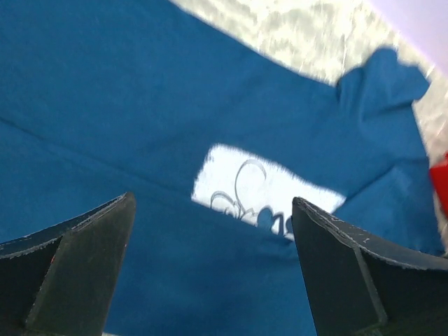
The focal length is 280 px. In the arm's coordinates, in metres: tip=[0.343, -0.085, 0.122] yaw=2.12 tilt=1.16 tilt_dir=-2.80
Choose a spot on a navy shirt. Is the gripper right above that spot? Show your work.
Navy shirt: at (127, 94)
Spot straight below the gripper: (165, 213)
Offset right in the image ≈ -0.042 m
Offset up in the image ≈ 0.106 m
Image right, in the arm's axes = (cos(yaw), sin(yaw)) = (cos(2.12), sin(2.12)) = (-0.522, 0.853)
Image up, in the arm's axes = (-sin(yaw), cos(yaw)) = (-0.853, -0.522)
Move = offset right × image right + offset up × image up = -0.042 × (-0.522, 0.853) + 0.106 × (-0.853, -0.522) = (-0.068, -0.091) m
New position = tip + move = (0.343, -0.085) + (-0.068, -0.091) = (0.275, -0.176) m
Length of the move = √((-0.068)² + (-0.091)²) = 0.114 m
Lined up (within 0.02 m)? 0.114 ≥ 0.02, so no
